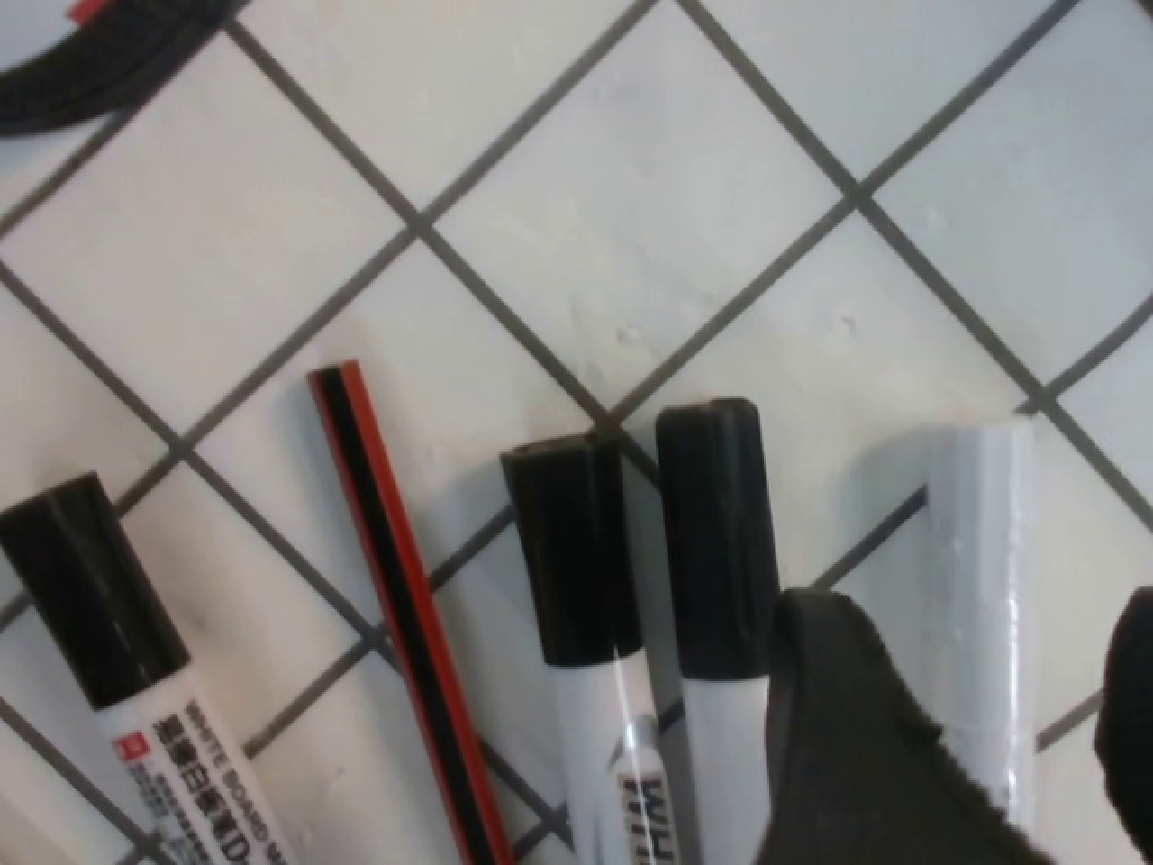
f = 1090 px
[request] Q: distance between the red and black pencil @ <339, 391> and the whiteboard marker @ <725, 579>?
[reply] 2.3 inches.
